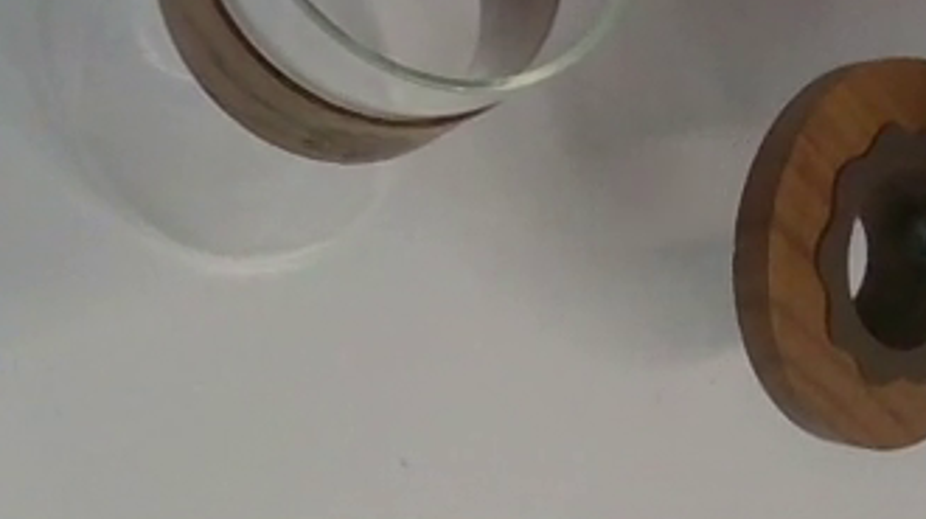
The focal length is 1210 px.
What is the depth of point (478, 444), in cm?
33.7
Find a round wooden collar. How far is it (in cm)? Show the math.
Pixel: (871, 357)
Edge pixels: (867, 63), (874, 447)
Size in pixels = √((874 − 867)² + (447 − 63)²) = 384 px
True size ≈ 9.5 cm
Depth = focal length × true size / size in pixels = 1210 × 9.5 / 384 = 29.9 cm
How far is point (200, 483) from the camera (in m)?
0.30
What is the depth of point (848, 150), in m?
0.29
